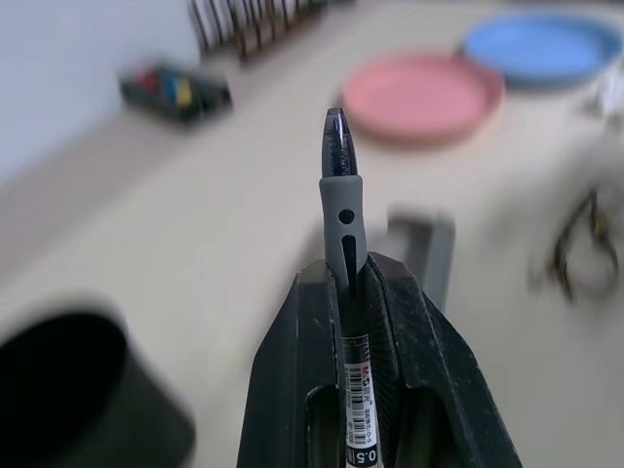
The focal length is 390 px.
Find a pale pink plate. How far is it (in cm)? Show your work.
Location: (455, 90)
Endpoints: (343, 98), (502, 98)
Size in pixels = 502 - 343 = 159 px
Actual size ≈ 18.3 cm
Depth = focal length × actual size / size in pixels = 390 × 18.3 / 159 = 44.9 cm
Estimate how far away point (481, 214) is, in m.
0.339
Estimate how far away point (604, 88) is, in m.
0.437
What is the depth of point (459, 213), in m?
0.342
